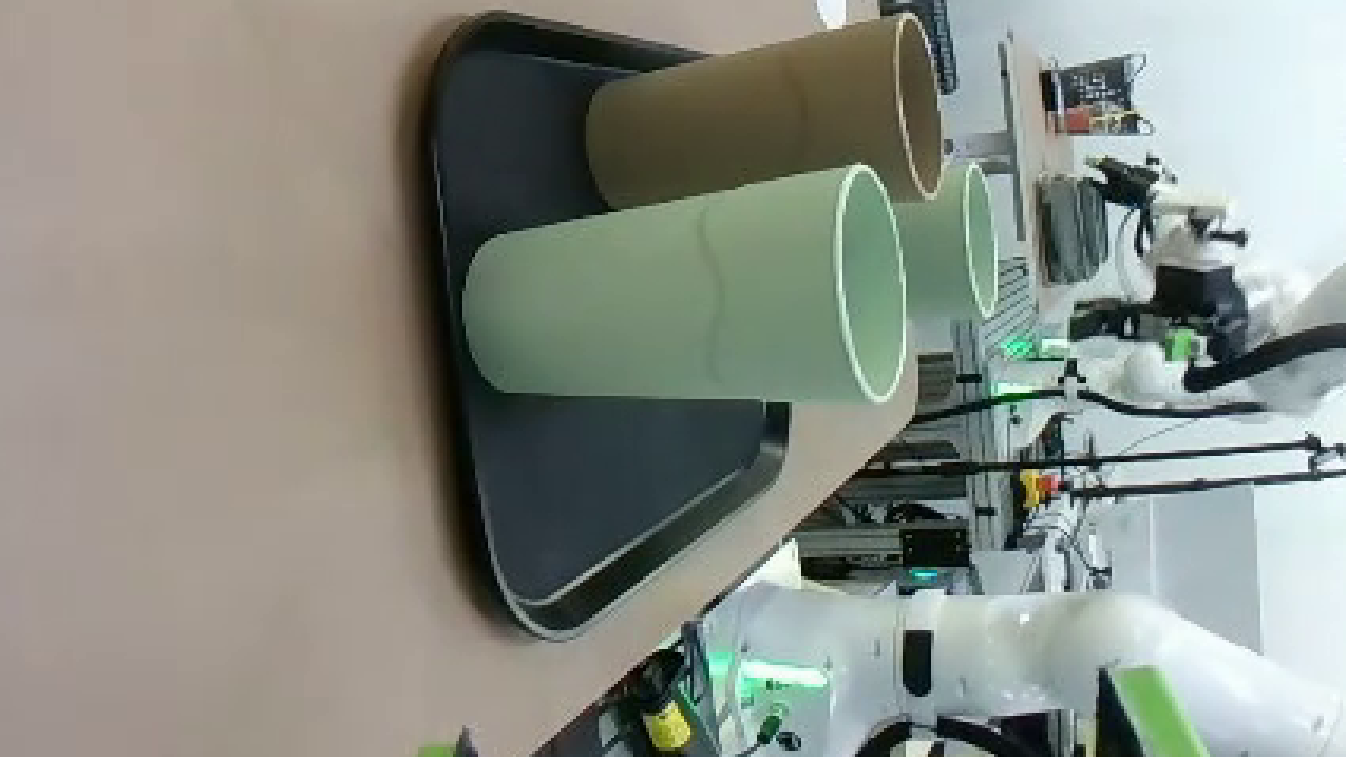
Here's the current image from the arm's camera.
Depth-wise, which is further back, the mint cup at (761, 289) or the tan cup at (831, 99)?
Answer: Probably the tan cup.
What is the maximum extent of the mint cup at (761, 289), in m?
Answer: It's about 0.172 m long.
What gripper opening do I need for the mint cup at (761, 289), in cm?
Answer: 7.1 cm
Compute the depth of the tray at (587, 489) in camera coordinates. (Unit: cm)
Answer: About 50.9 cm from the camera.
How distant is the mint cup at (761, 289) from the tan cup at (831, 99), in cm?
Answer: About 13.2 cm apart.
